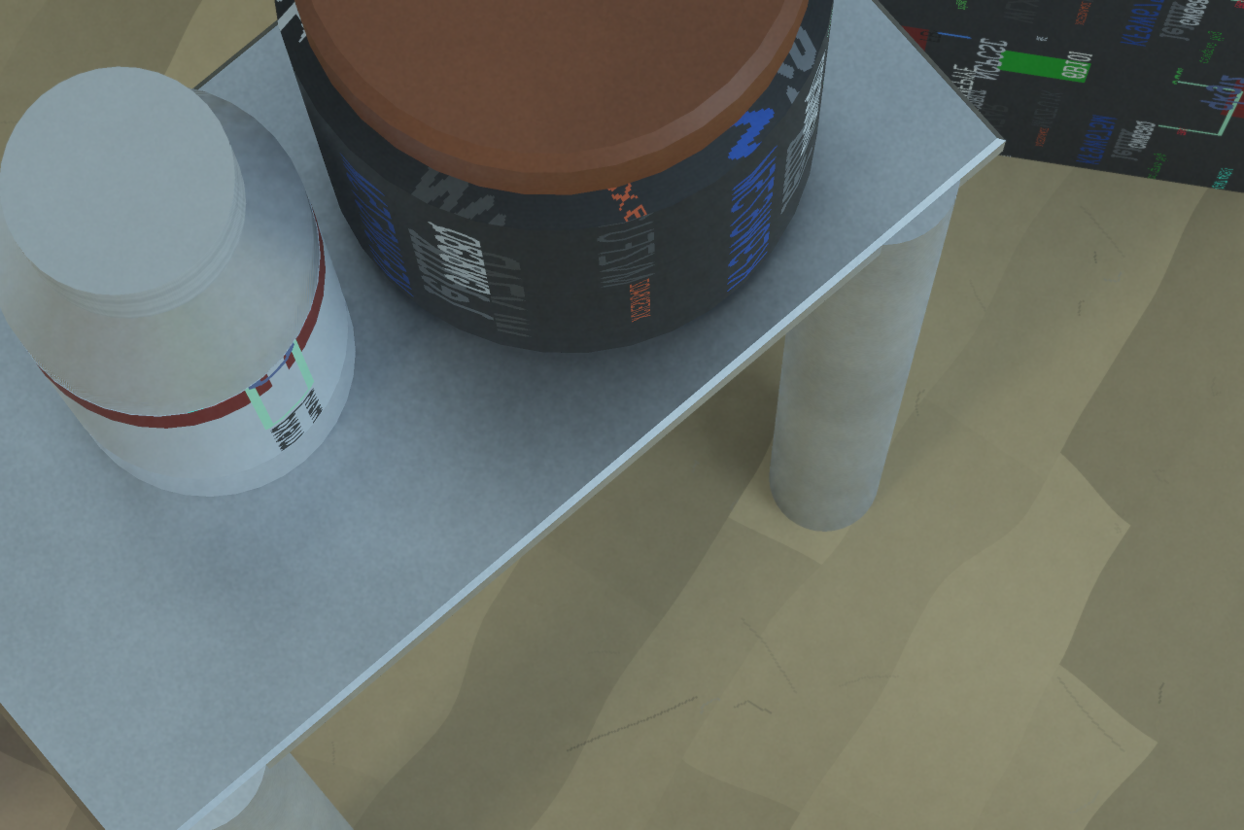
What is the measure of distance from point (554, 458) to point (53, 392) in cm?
7.7

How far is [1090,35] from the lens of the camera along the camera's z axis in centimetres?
77.4

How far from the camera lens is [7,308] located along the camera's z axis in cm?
52.6

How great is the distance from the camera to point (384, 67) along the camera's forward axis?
50.4 cm

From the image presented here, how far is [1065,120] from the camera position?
83.3 centimetres

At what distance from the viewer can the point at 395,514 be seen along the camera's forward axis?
59.4 cm

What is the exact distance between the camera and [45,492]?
59.6 cm

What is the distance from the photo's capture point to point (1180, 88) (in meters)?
0.799

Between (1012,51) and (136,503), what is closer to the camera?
(136,503)

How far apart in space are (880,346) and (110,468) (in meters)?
0.146

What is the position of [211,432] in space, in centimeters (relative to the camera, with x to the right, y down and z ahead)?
(-5.8, 0.3, 55.1)

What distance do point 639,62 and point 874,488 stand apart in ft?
1.100

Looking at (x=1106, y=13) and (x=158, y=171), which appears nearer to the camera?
(x=158, y=171)

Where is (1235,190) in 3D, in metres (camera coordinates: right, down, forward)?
(0.135, -0.049, 0.864)

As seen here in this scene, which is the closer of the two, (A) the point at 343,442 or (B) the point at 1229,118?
(A) the point at 343,442

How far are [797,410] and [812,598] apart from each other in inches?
4.38

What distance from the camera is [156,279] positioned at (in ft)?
1.629
